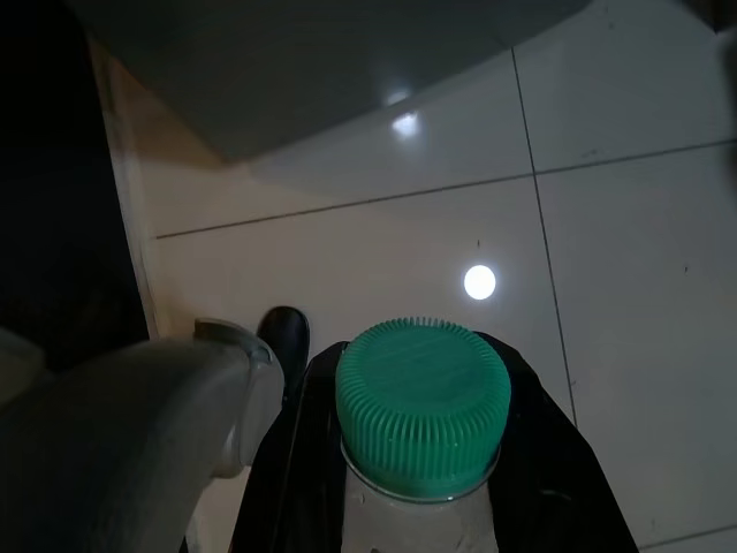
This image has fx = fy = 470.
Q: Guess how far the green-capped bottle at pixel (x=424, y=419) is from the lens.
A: 6.5 cm
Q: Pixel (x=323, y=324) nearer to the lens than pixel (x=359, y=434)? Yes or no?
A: no
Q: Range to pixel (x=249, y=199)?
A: 63.3 cm
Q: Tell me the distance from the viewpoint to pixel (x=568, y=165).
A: 66.4 cm
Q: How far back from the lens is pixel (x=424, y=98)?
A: 65.0 cm
